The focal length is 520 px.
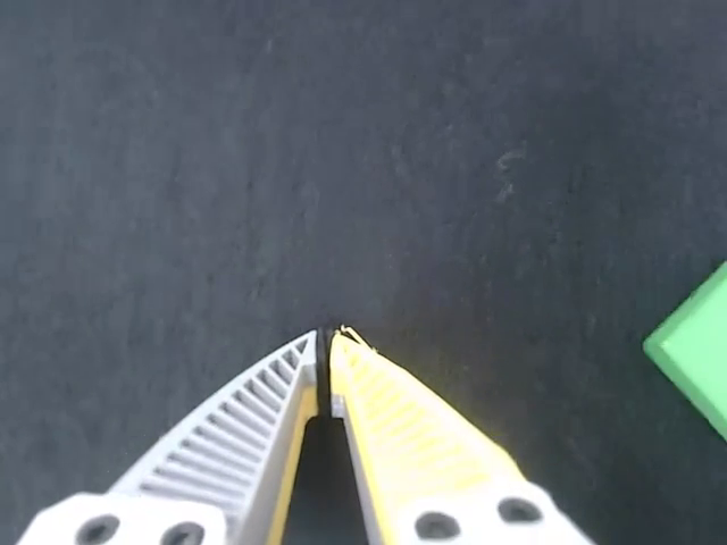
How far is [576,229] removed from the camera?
12.4 cm

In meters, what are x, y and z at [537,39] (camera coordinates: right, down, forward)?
(0.047, -0.057, 0.130)

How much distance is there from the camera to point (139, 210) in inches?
4.95

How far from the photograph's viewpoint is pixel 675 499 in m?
0.115

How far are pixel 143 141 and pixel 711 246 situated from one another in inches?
5.51

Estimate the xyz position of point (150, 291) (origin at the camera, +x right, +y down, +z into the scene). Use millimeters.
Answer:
(-48, 6, 124)

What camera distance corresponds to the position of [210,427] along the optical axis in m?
0.093

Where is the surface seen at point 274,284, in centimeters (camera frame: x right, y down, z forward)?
(-1.9, 0.5, 12.5)

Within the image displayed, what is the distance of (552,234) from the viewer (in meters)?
0.124

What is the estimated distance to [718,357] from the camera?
4.42 inches

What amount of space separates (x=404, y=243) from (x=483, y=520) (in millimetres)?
68

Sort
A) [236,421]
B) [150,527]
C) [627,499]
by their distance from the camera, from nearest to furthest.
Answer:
[150,527] < [236,421] < [627,499]

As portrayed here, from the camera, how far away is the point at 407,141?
12.9 centimetres

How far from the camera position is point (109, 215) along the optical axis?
12.5 centimetres

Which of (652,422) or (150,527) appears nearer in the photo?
(150,527)

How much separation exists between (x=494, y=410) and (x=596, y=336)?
1.15 inches

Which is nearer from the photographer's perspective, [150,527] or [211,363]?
[150,527]

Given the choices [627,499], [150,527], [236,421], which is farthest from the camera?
[627,499]

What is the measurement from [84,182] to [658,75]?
14.4 cm

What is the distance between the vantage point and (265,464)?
8.7 centimetres

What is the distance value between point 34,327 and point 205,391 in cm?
4.2

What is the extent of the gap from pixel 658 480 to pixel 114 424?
0.123m
